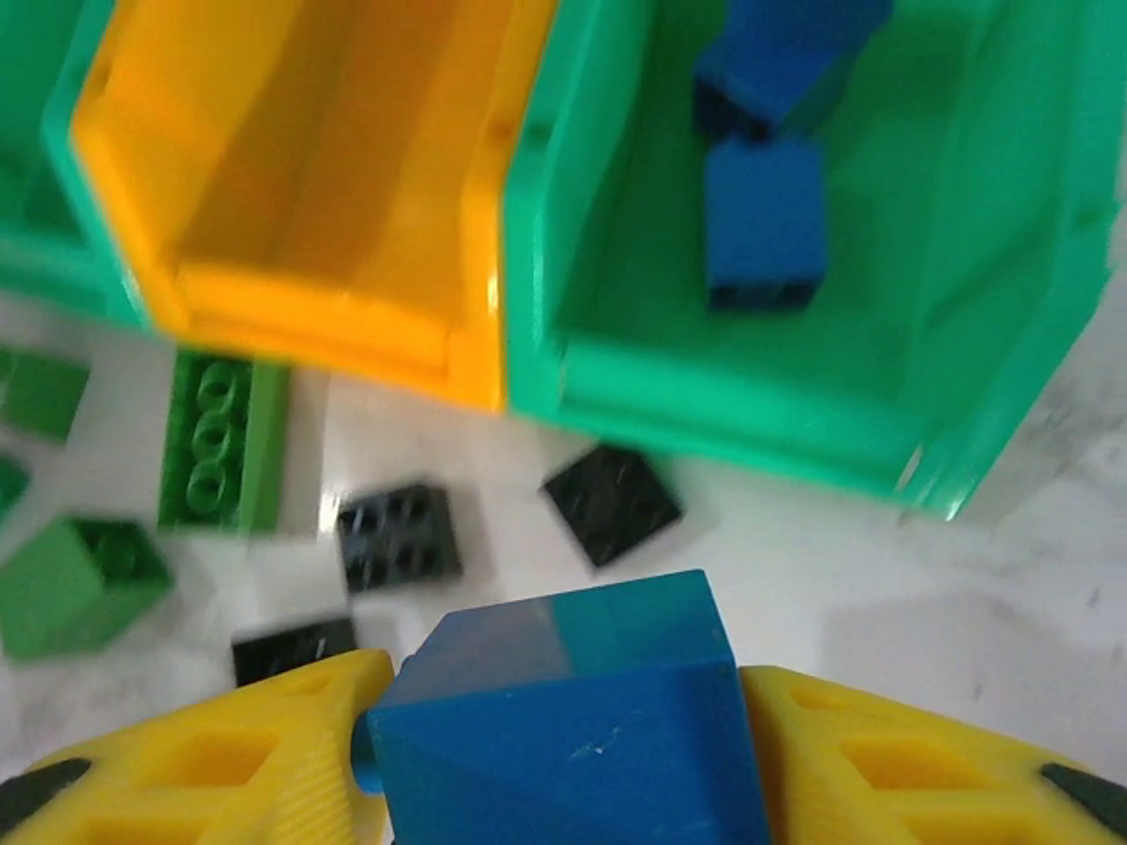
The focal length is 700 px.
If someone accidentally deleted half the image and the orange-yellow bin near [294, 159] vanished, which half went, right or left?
left
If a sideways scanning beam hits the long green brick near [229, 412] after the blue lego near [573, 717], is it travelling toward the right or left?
left
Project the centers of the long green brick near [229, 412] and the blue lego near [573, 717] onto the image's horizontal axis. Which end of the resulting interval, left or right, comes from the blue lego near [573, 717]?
right
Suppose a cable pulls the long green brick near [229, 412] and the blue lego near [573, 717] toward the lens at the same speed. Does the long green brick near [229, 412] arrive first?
no
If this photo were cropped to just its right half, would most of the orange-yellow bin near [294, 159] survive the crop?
no
